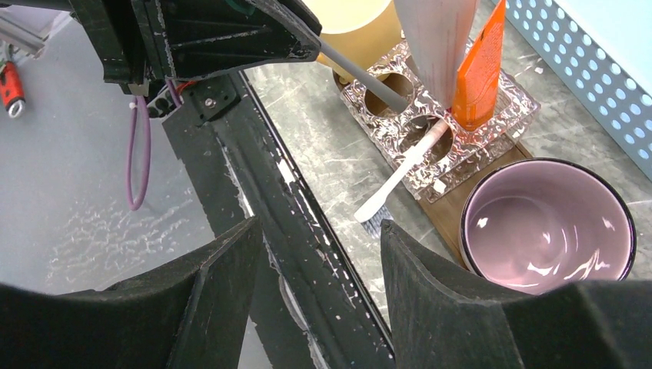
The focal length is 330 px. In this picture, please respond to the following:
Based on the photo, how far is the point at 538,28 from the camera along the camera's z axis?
29.3 centimetres

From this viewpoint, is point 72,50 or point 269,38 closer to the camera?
point 269,38

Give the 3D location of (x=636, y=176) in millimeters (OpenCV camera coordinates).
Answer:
(255, -5, 277)

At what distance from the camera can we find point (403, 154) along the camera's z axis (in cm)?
23.6

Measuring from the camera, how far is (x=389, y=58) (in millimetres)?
253

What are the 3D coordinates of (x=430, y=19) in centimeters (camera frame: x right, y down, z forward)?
(5.7, -9.4, 19.2)

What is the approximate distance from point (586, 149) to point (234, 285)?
1.062 ft

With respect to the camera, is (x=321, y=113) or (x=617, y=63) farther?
(x=321, y=113)

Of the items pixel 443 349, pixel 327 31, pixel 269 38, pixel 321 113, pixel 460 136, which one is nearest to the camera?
pixel 443 349

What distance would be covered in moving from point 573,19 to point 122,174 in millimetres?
526

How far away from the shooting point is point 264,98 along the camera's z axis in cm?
41.4

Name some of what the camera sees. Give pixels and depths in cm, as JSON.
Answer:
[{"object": "tray", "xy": [454, 203], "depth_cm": 29.3}, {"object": "leaning toothbrush", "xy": [404, 168], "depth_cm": 20.7}]

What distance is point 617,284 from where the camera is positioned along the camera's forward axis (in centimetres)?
3.4

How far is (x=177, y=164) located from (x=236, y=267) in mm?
367

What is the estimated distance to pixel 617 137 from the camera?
0.279 metres

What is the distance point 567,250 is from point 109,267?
1.658 ft

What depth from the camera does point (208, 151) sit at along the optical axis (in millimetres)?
418

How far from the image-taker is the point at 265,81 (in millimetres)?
419
